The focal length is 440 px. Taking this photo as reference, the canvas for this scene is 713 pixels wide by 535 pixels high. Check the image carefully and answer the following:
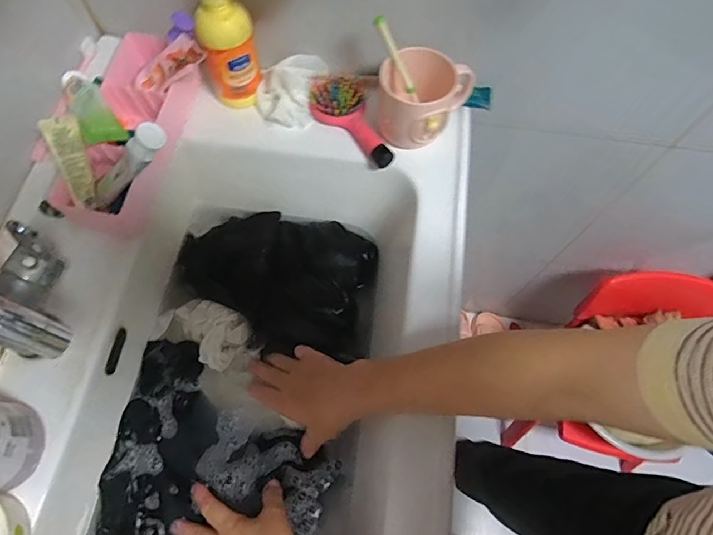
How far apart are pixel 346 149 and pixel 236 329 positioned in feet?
0.871

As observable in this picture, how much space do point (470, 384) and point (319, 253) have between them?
0.271 meters

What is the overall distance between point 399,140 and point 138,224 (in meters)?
0.324

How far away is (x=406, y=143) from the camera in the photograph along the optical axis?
21.13 inches

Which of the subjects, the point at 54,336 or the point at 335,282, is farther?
the point at 335,282

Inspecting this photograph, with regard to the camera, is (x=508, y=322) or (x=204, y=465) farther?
(x=508, y=322)

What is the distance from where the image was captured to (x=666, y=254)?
1052mm

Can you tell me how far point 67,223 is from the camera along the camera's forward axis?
1.639 ft

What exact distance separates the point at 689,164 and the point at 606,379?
559mm

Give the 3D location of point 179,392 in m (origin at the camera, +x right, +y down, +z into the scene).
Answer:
(-0.212, 0.149, 0.524)

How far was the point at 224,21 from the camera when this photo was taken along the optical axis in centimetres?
48.0

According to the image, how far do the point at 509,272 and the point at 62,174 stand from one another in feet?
3.419

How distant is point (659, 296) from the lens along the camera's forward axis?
91.8 cm

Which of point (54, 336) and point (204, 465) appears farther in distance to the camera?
point (204, 465)

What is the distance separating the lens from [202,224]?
0.618m

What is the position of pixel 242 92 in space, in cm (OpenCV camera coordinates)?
(-14.3, -21.9, 55.2)

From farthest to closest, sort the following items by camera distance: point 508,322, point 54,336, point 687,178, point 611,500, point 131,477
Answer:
point 508,322, point 687,178, point 611,500, point 131,477, point 54,336

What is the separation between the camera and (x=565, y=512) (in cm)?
63.3

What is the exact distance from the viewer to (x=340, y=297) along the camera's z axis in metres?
0.555

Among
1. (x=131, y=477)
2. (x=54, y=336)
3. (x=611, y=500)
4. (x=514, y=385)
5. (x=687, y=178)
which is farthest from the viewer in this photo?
(x=687, y=178)

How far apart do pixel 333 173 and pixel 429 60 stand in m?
0.173

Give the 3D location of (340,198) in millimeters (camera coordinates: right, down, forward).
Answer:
(-22, -93, 595)

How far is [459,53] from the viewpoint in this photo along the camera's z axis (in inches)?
22.57
